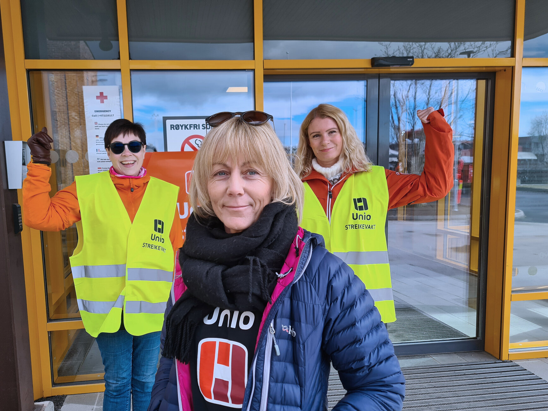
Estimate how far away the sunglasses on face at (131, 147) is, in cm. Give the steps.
Edge pixels: (107, 146), (144, 145)
Physical size ≈ 15.5 cm
Size in the image = √((144 − 107)² + (146 − 145)²) = 37 px
Focal length ≈ 470 px
Depth = focal length × physical size ÷ size in the image = 470 × 15.5 ÷ 37 = 196.9 cm
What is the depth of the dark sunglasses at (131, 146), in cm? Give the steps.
Edge pixels: (108, 147), (143, 145)
Physical size ≈ 15.3 cm
Size in the image = √((143 − 108)² + (147 − 145)²) = 35 px
Depth = focal length × physical size ÷ size in the image = 470 × 15.3 ÷ 35 = 205.5 cm
